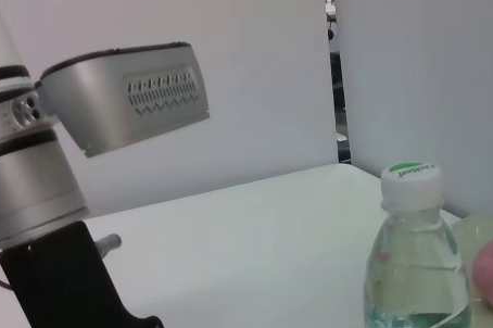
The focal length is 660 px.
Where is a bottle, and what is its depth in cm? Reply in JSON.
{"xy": [416, 287], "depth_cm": 34.8}
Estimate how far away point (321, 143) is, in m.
0.957
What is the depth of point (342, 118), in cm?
97.5
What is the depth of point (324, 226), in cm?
75.3
